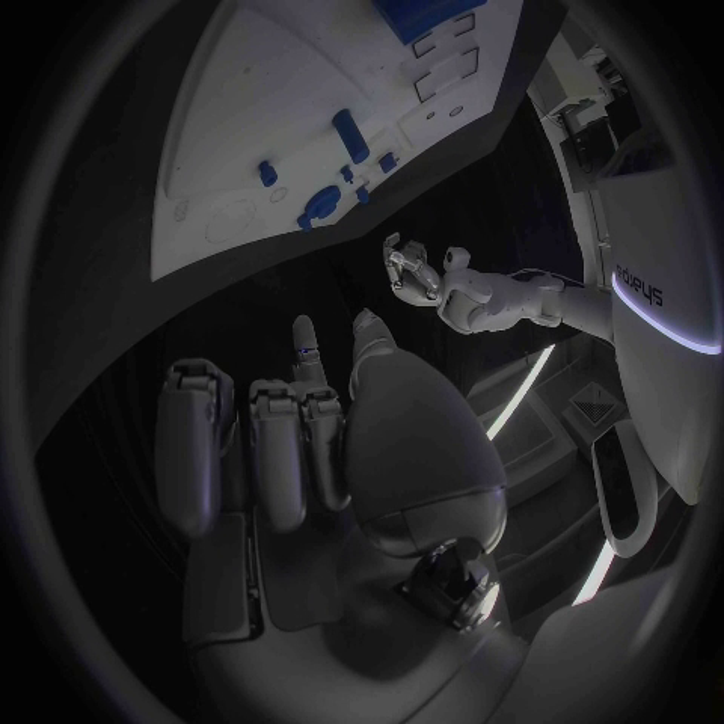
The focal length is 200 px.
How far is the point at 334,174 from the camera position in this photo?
232mm

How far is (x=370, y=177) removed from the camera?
30.1 cm

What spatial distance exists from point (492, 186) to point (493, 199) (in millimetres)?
81

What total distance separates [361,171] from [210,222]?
8.93 inches

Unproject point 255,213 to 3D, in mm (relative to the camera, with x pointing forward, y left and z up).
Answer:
(201, 122, 142)

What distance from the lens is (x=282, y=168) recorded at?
14.7 cm

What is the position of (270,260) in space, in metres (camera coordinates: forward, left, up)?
(0.383, 0.181, 0.168)

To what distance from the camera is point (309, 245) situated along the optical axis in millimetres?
471

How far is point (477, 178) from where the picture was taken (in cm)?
91.9

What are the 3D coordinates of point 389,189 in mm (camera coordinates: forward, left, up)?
(423, -79, 333)

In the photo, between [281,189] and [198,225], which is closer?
[198,225]

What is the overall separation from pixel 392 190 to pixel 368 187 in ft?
0.465

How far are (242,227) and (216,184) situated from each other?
0.358 ft

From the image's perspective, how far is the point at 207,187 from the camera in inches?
4.02

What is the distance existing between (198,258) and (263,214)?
0.092 meters

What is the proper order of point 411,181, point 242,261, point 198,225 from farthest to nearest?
point 411,181 → point 242,261 → point 198,225

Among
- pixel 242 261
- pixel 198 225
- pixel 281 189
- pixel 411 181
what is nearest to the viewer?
pixel 198 225

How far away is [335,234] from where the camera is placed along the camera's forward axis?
0.522 meters

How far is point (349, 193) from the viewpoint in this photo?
1.064ft

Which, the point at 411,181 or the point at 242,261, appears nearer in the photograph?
the point at 242,261

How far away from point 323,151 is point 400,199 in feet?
1.673

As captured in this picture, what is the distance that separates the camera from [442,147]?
30.5 cm
